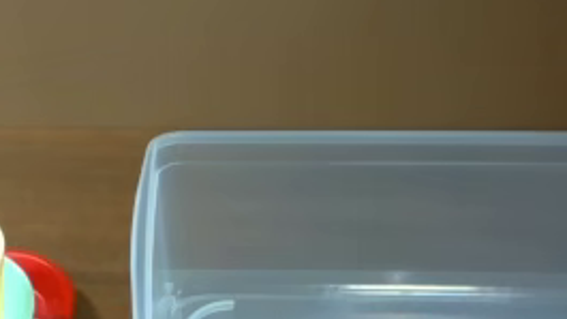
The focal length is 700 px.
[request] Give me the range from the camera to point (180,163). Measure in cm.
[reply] 36.3cm
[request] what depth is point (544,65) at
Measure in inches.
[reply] 25.6in
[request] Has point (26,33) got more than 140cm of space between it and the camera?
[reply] no
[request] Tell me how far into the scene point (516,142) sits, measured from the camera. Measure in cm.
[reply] 39.3cm
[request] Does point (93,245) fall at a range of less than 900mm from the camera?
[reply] yes
